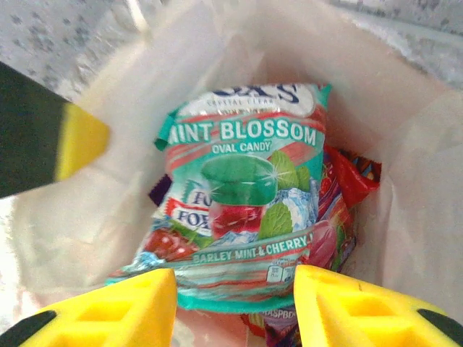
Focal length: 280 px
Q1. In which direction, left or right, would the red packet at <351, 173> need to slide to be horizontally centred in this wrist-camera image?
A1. Left.

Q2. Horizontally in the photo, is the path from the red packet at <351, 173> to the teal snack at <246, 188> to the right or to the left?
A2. Left.

